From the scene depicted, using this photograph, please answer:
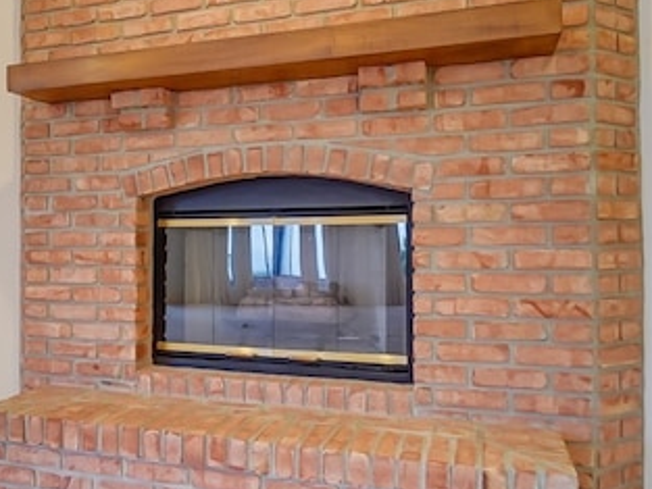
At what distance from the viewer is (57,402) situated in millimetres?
1998

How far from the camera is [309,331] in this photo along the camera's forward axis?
2145 mm

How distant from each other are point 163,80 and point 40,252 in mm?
849

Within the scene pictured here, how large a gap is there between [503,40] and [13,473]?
6.34ft

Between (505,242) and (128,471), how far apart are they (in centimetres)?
130

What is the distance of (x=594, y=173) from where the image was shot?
1787mm

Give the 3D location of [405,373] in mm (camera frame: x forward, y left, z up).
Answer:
(2001, -245, -412)

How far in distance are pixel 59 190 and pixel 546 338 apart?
5.72 ft

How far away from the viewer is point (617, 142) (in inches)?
72.2

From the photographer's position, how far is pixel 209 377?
6.90 ft

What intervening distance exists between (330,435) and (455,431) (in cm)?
35

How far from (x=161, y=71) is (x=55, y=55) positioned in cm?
61

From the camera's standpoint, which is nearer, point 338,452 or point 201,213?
point 338,452

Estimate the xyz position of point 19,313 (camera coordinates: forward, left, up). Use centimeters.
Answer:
(240, 124, -28)

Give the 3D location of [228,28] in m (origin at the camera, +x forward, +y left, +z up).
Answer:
(2.05, 0.33, 0.73)

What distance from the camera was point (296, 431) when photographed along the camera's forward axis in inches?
69.0

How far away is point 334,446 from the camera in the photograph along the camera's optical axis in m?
1.64

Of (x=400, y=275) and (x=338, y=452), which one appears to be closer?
(x=338, y=452)

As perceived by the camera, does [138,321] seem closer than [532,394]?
No

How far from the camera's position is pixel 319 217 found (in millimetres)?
2095

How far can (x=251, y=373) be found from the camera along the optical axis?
6.94ft
